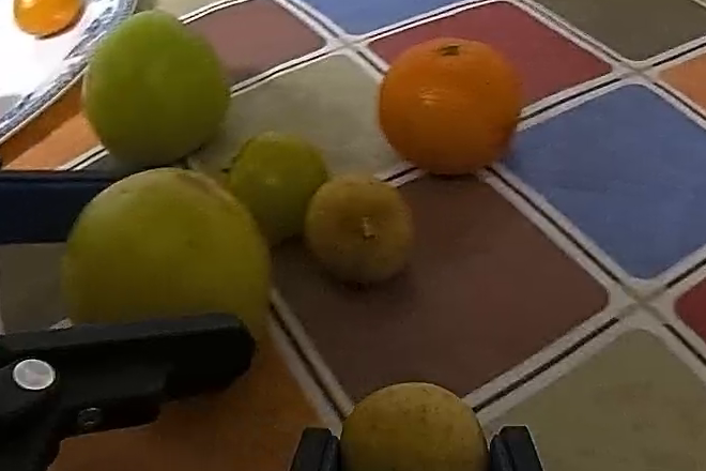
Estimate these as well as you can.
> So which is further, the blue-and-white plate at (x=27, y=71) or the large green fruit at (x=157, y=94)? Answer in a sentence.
Of the blue-and-white plate at (x=27, y=71) and the large green fruit at (x=157, y=94), the one sitting further away is the blue-and-white plate.
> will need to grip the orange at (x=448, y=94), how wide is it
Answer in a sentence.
The true width of the orange at (x=448, y=94) is 0.041 m.
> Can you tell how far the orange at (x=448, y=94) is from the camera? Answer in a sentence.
The camera is separated from the orange at (x=448, y=94) by 0.175 m.
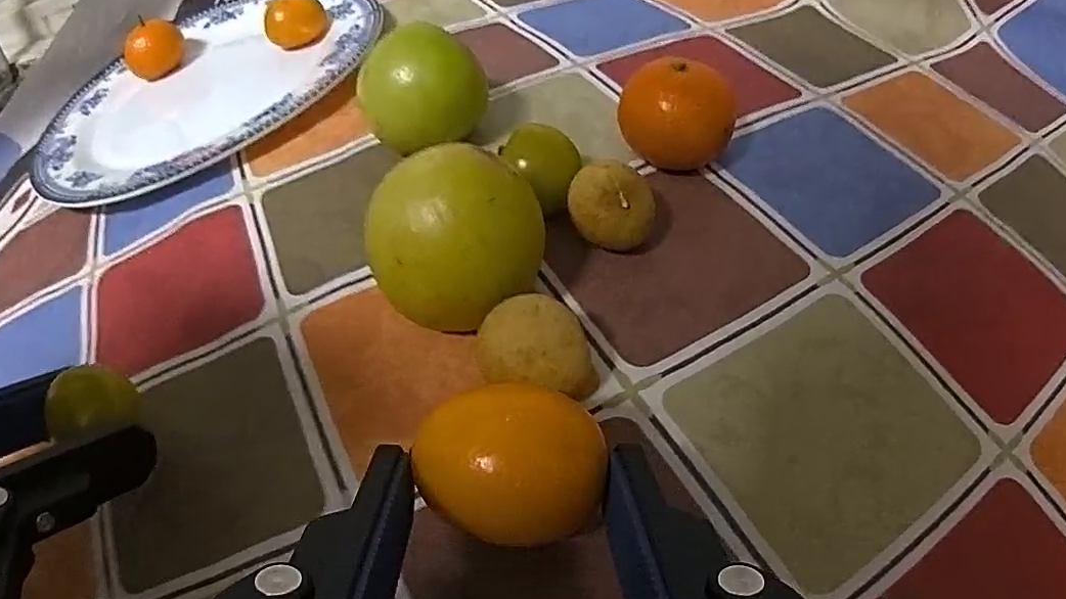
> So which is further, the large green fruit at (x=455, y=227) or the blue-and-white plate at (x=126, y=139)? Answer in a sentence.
Of the large green fruit at (x=455, y=227) and the blue-and-white plate at (x=126, y=139), the one sitting further away is the blue-and-white plate.
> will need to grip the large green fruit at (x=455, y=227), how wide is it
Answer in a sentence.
The true width of the large green fruit at (x=455, y=227) is 0.048 m.
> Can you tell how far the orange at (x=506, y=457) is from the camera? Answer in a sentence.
The camera is separated from the orange at (x=506, y=457) by 0.110 m.
